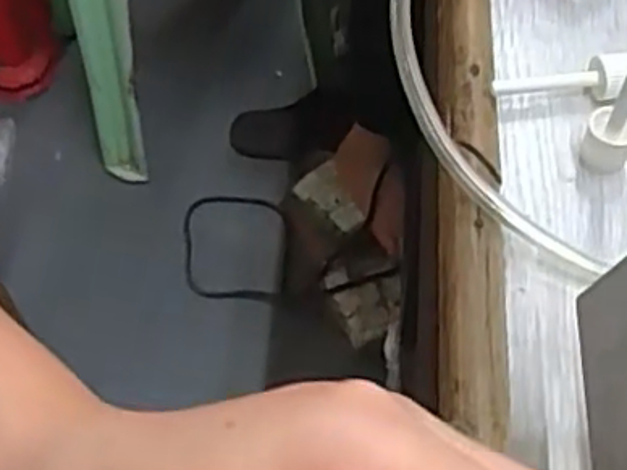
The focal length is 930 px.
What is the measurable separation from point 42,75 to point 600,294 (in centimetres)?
118.6

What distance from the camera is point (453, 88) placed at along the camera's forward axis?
0.379 meters

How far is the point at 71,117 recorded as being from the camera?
1.304m

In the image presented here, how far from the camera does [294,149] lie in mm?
1219

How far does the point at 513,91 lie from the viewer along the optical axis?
0.375 m

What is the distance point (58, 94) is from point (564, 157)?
1076 mm

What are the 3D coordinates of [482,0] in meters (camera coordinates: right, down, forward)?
(0.075, -0.104, 0.404)

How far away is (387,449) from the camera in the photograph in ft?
0.520

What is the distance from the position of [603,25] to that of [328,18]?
0.996m

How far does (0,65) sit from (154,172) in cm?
27.4

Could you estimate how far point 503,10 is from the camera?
40.8cm

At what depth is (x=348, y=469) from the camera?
158mm

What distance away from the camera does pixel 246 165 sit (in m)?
1.243

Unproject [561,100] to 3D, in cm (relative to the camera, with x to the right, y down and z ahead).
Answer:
(10.4, -5.6, 38.5)

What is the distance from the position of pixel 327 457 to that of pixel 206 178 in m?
1.102

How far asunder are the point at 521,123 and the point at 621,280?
0.149 metres

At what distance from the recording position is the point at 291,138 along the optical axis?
4.027 ft

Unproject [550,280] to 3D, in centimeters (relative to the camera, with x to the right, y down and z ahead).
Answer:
(8.5, 1.6, 33.7)
